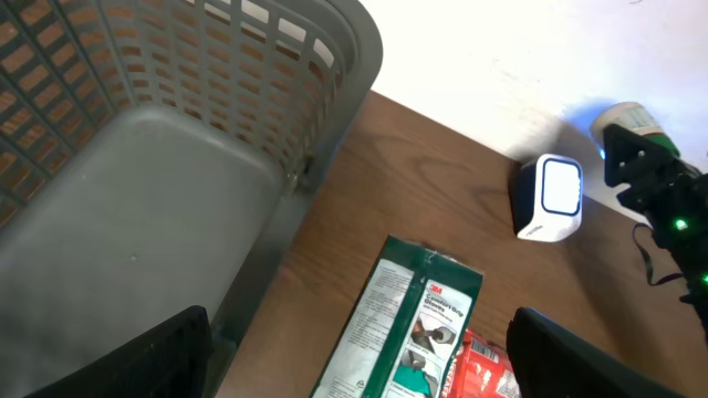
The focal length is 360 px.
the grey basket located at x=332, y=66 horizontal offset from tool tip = Left by 1.9 cm
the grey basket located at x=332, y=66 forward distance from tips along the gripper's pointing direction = 23.1 cm
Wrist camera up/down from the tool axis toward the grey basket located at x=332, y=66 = Up
